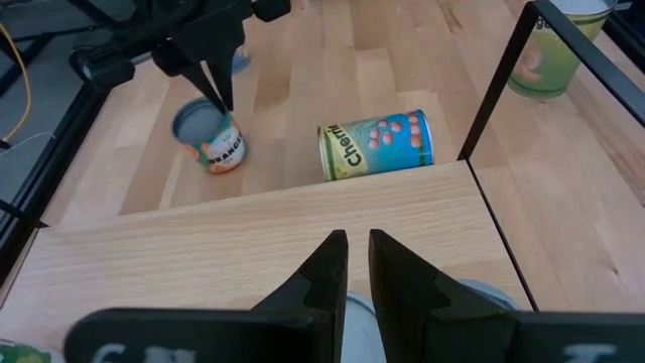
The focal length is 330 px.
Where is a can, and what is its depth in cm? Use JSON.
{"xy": [377, 145], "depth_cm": 28.7}
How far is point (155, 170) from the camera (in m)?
0.39
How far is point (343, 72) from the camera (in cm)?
45.2
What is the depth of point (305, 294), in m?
0.06
